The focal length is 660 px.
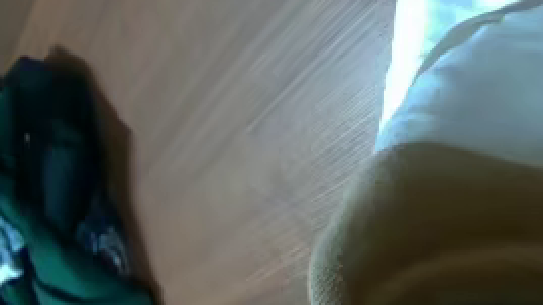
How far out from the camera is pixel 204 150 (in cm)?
51.9

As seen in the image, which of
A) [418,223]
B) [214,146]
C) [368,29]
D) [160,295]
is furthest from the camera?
[160,295]

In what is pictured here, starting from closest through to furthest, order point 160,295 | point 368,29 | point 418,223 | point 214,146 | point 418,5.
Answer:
point 418,223, point 418,5, point 368,29, point 214,146, point 160,295

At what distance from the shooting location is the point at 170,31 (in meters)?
0.52

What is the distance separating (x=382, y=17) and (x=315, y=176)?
0.12 m

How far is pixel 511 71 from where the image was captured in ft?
0.53

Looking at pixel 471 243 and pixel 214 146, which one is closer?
pixel 471 243

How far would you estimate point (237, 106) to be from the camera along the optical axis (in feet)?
1.55

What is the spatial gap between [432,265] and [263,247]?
1.283ft

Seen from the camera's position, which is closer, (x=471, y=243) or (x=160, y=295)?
(x=471, y=243)

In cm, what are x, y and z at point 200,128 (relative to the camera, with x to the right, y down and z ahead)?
(-5.2, -2.0, 51.7)

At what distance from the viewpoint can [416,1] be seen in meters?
0.31

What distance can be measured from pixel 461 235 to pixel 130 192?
0.57 meters

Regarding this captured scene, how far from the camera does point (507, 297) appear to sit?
0.11 meters

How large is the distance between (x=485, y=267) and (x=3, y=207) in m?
0.59

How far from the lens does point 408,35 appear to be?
0.32 m

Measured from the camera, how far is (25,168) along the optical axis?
2.086 feet

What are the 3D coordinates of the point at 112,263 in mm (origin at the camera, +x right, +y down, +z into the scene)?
(-145, 102, 654)

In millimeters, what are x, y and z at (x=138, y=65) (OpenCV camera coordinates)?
(-111, -75, 578)

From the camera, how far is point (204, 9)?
47.5 centimetres

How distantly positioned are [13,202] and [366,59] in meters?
0.40

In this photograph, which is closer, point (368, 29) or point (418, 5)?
point (418, 5)

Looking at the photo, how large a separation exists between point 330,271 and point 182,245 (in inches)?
19.77
